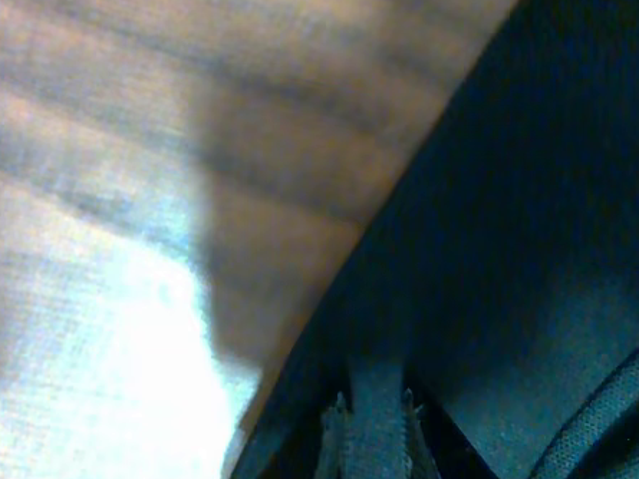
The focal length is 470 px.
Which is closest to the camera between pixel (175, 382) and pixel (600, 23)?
pixel (600, 23)
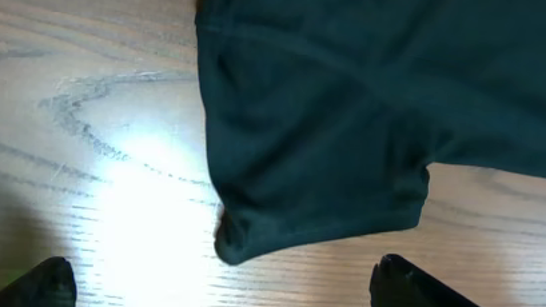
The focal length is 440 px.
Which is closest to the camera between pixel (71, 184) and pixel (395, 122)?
pixel (71, 184)
